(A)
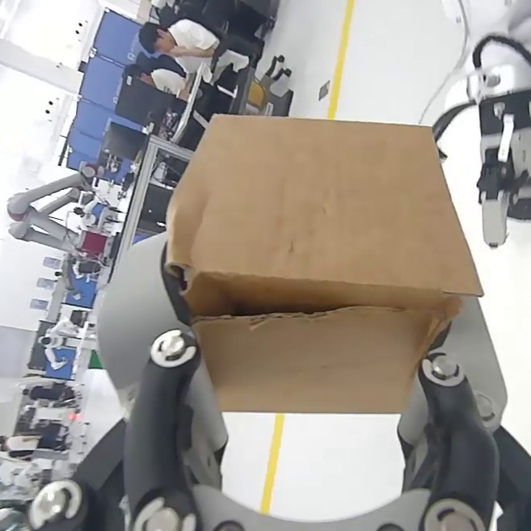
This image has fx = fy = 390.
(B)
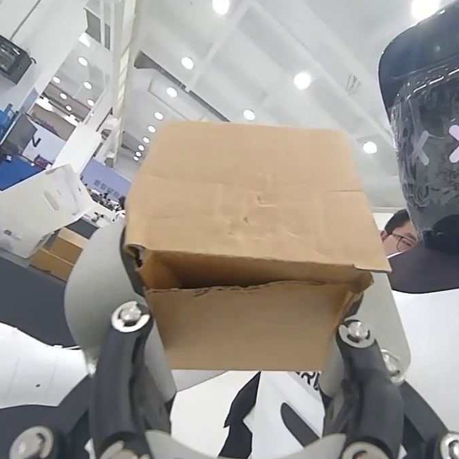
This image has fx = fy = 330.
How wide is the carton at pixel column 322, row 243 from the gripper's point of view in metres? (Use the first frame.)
approximately 0.080m
